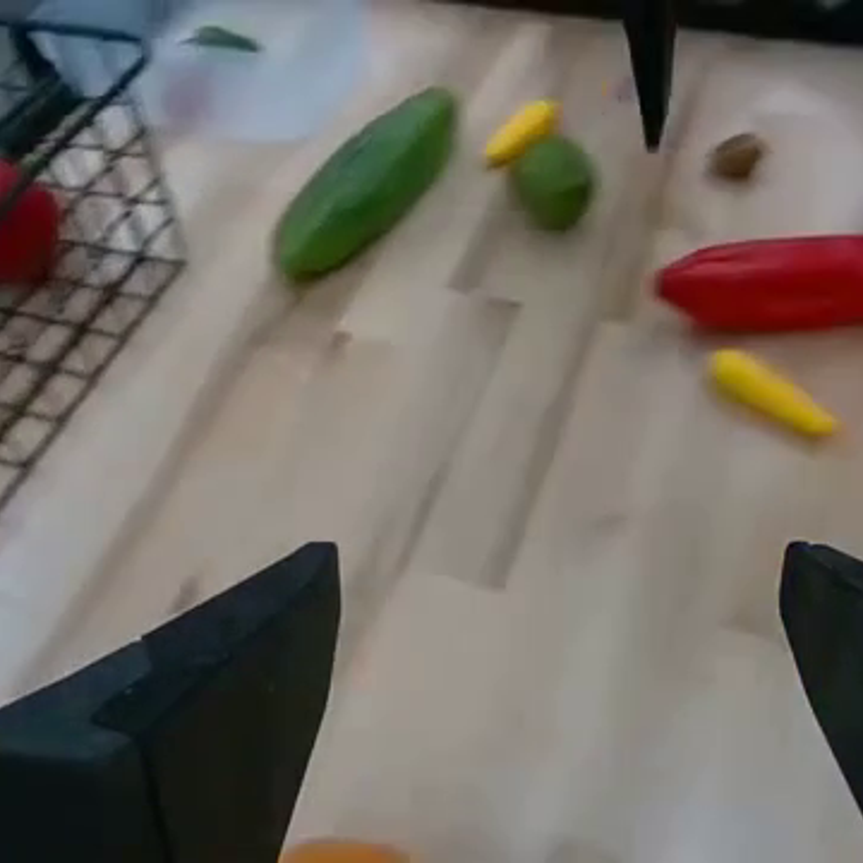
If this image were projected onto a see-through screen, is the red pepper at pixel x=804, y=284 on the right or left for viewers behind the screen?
left
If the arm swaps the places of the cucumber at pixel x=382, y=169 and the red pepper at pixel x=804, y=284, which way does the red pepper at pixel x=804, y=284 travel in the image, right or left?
left
